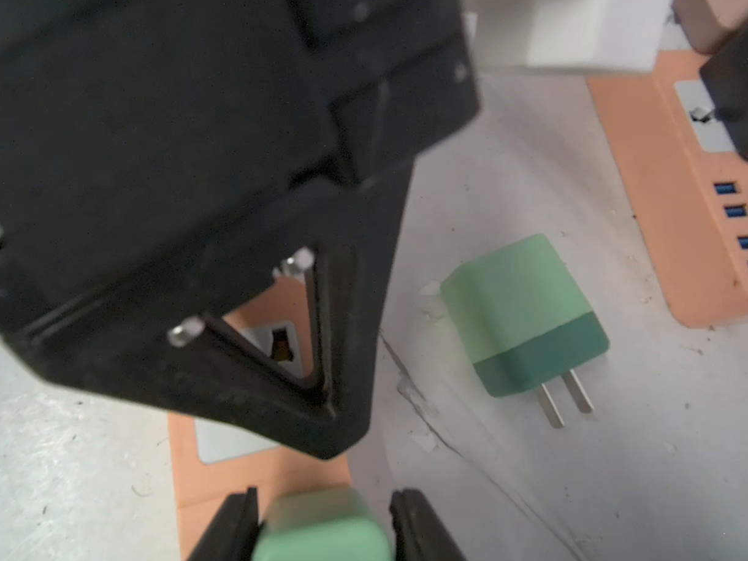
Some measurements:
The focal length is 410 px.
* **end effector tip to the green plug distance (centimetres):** 2.5
